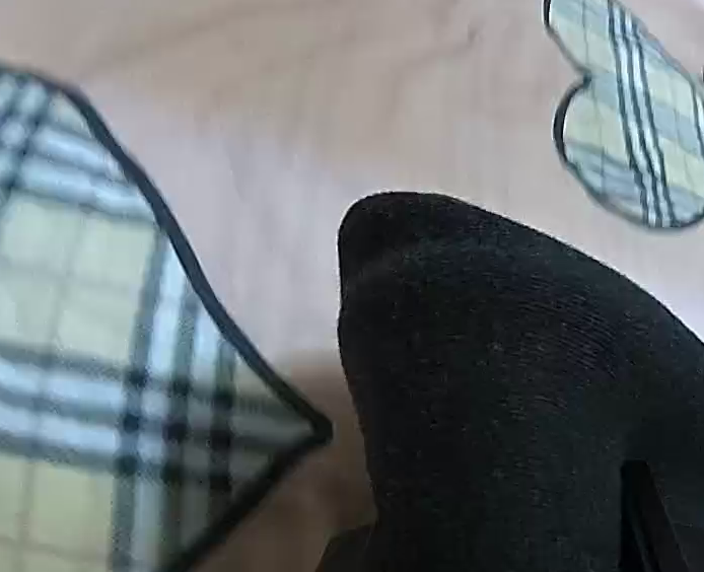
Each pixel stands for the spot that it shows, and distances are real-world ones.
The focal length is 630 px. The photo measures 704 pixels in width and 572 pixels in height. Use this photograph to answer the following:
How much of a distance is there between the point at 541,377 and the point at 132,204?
0.136 m

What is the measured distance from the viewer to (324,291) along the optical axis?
19.8 cm

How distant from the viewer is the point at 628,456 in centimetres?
10.4

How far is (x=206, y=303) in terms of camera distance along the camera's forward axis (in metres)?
0.179

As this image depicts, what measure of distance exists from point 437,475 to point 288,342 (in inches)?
3.90

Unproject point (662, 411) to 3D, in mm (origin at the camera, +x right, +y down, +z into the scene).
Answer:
(60, 25, 110)

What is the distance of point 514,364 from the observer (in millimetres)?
99

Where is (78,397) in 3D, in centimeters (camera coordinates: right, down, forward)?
(-7.3, 2.7, 15.1)

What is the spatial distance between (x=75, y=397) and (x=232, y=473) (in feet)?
0.151

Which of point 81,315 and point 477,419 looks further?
point 81,315

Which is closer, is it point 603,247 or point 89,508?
point 89,508

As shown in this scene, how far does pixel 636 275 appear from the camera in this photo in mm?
262

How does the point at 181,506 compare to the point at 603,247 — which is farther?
the point at 603,247

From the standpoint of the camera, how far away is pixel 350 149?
0.228 meters

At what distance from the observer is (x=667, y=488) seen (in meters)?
0.108

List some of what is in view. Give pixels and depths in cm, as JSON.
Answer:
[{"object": "pants", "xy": [536, 407], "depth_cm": 9.6}]

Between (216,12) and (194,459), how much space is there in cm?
17.0

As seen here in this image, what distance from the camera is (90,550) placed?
0.132 metres
